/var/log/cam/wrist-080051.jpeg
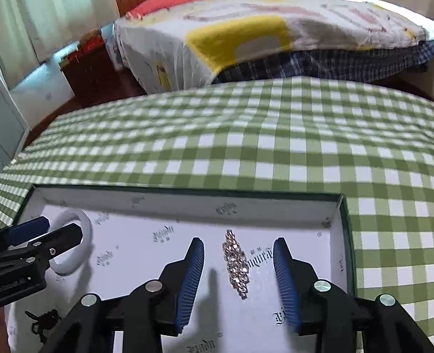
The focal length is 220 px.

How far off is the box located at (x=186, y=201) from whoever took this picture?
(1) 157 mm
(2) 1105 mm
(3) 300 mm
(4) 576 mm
(1)
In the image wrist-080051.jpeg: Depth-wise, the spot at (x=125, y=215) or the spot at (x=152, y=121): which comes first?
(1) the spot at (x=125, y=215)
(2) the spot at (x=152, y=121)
(1)
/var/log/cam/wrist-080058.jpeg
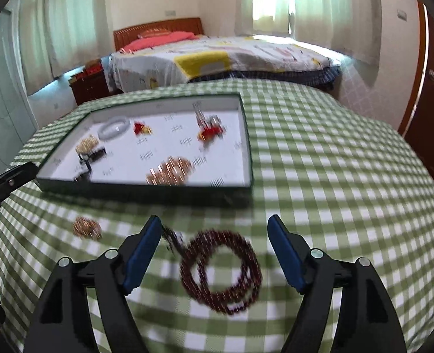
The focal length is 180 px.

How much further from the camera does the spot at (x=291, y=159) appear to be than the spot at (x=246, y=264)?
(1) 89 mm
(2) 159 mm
(1)
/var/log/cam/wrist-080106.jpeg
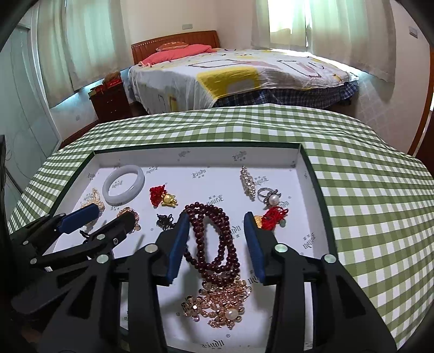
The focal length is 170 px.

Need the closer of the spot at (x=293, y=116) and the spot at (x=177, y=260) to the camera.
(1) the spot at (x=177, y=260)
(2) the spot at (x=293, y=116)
(1)
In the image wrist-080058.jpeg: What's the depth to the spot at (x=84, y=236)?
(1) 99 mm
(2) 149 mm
(2)
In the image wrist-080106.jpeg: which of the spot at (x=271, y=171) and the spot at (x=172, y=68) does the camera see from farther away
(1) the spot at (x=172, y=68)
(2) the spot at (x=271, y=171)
(1)
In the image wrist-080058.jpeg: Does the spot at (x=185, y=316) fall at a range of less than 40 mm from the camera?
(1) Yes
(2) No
(2)
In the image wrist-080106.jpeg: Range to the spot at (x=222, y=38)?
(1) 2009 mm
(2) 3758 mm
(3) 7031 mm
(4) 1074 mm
(1)
